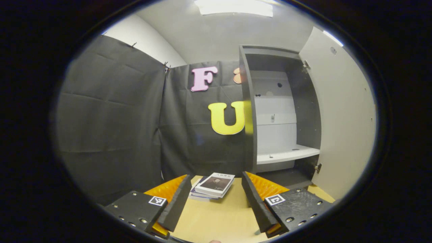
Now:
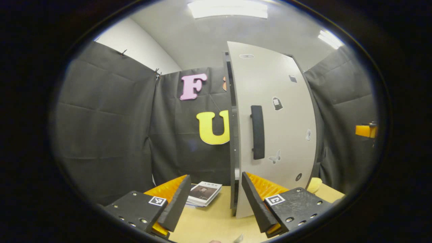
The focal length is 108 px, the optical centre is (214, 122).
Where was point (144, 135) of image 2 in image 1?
[154, 126]
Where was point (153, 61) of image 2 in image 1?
[161, 55]
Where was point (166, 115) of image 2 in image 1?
[177, 106]
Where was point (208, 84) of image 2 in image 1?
[218, 76]
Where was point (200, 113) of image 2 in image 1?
[212, 104]
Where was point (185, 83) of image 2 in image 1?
[195, 75]
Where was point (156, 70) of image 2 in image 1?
[165, 63]
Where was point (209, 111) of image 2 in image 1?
[220, 102]
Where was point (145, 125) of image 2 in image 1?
[155, 116]
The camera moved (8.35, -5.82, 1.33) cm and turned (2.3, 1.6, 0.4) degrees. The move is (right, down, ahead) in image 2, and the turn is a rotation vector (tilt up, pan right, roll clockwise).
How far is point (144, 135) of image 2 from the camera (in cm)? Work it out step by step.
Match in image 1: (154, 126)
Lens distortion: too large to triangulate
Estimated depth ≈ 91.9 cm
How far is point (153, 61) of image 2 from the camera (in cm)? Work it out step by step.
Match in image 1: (161, 55)
Lens distortion: too large to triangulate
Estimated depth ≈ 143.3 cm
